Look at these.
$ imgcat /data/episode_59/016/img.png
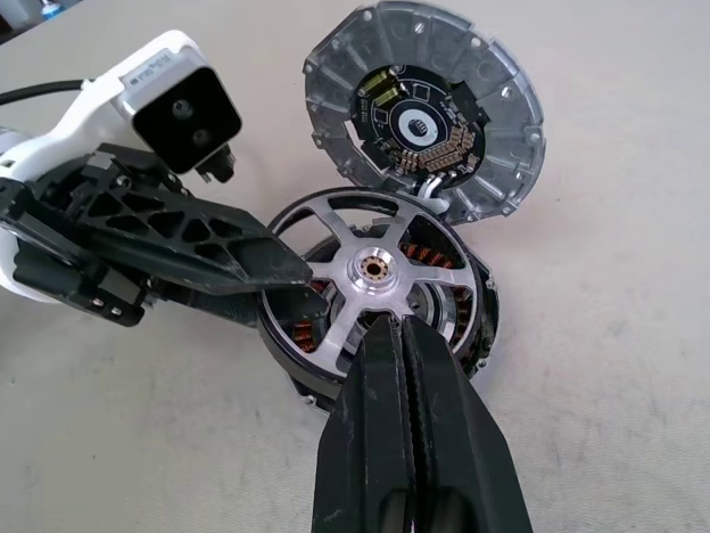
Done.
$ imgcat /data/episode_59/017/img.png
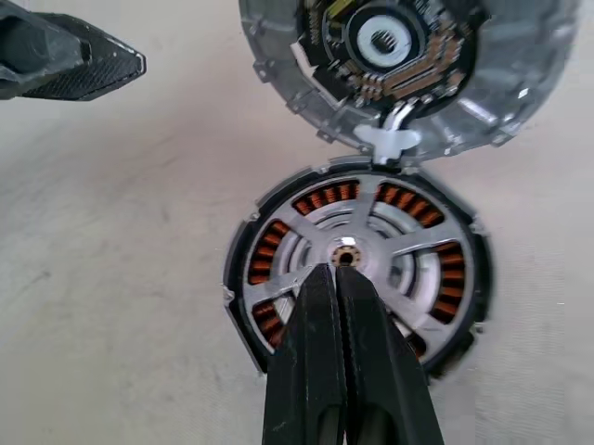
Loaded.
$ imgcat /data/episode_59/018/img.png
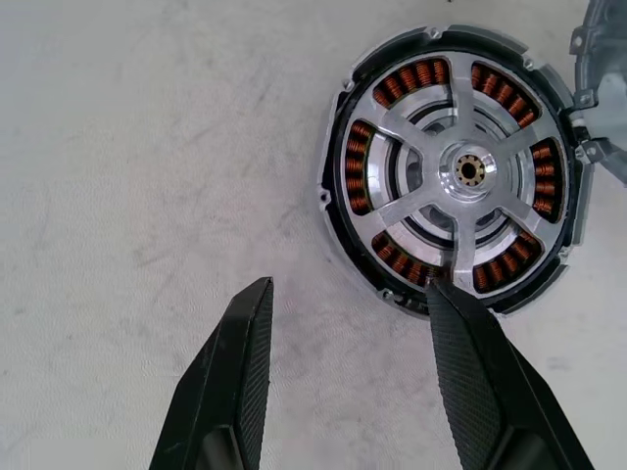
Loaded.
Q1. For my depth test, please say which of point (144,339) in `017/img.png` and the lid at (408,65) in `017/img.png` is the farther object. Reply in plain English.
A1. Point (144,339) in `017/img.png` is deeper.

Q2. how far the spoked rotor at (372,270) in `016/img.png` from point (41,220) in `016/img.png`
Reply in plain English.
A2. Somewhere around 4.2 inches.

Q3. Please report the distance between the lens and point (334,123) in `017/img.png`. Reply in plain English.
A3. Its depth is about 5.3 inches.

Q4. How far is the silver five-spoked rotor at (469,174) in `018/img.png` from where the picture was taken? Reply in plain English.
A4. Roughly 4.8 inches from the viewpoint.

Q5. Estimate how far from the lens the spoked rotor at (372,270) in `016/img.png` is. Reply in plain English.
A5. About 5.6 inches from the camera.

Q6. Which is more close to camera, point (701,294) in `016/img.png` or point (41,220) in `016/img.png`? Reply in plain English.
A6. Closer: point (41,220) in `016/img.png`

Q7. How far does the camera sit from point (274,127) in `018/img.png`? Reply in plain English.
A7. It's about 5.4 inches away.

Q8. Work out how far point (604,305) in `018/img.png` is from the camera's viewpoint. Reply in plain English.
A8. Somewhere near 5.9 inches.

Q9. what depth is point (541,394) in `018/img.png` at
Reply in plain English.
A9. Somewhere near 2.5 inches.

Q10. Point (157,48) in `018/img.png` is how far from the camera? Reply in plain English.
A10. Looks like 5.2 inches.

